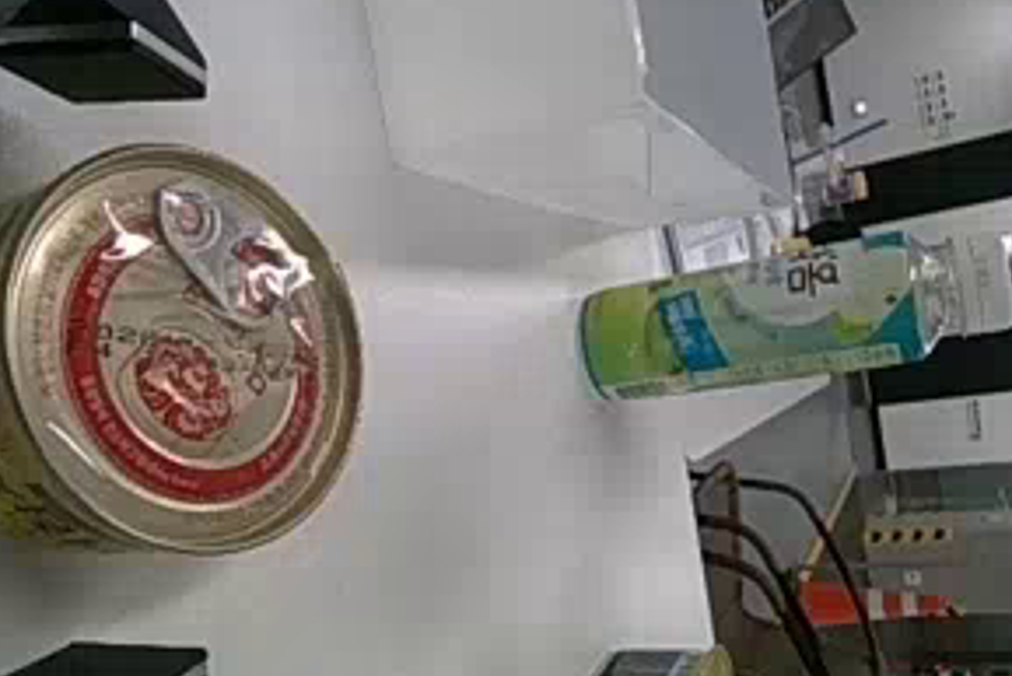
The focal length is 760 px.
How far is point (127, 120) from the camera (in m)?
0.164
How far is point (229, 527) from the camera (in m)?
0.138
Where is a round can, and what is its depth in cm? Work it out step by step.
Pixel: (155, 376)
Endpoints: (150, 148), (150, 548)
Size in the image = 548 - 148 = 400 px
Real size ~ 7.0 cm
Depth = focal length * real size / size in the image = 760 * 7.0 / 400 = 13.3 cm
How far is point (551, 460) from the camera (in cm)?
31.5
